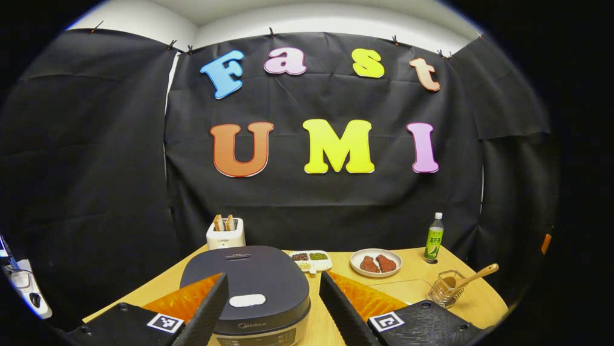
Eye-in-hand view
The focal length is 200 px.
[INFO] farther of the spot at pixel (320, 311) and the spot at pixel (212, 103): the spot at pixel (212, 103)
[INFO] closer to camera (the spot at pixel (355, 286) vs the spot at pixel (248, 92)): the spot at pixel (355, 286)
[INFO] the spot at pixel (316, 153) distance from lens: 88.1 cm
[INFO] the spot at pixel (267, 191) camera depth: 85.4 cm
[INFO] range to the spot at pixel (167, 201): 80.6 cm
